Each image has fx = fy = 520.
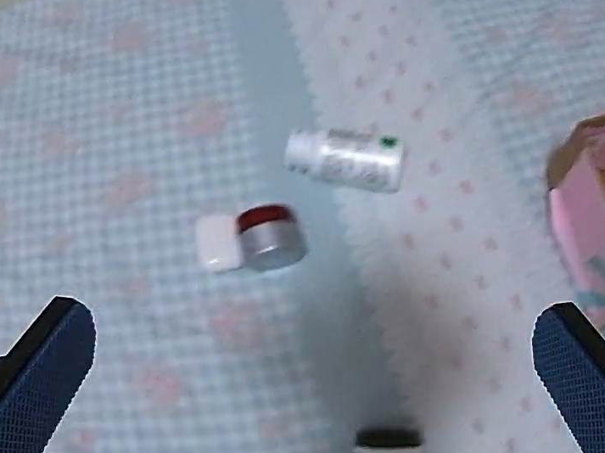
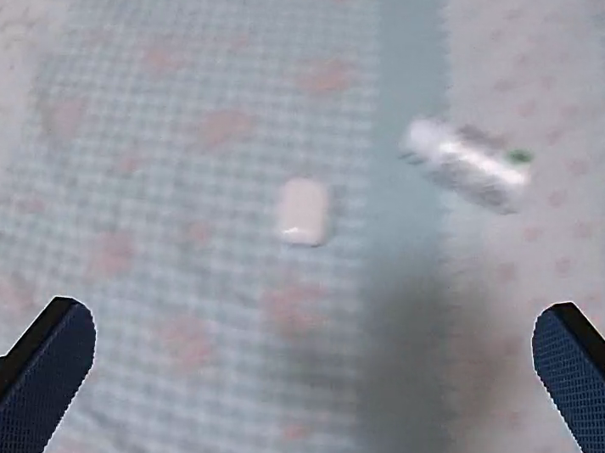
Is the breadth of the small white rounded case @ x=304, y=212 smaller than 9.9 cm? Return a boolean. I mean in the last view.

True

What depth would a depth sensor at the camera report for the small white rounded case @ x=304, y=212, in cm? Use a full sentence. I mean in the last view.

The distance between the lens and the small white rounded case @ x=304, y=212 is 44 cm.

